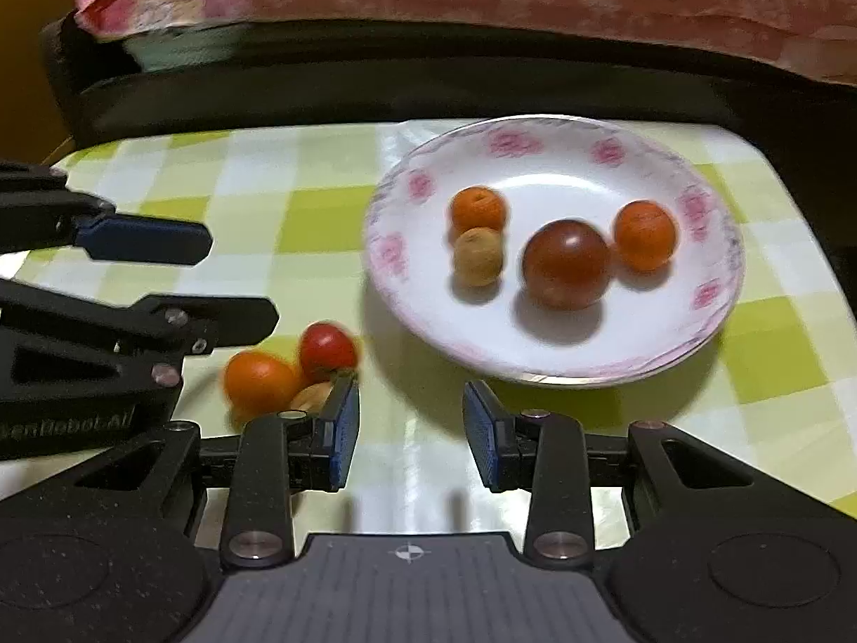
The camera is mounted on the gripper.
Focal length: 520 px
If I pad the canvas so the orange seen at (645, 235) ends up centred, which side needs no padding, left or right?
left

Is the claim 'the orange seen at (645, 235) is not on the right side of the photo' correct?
no

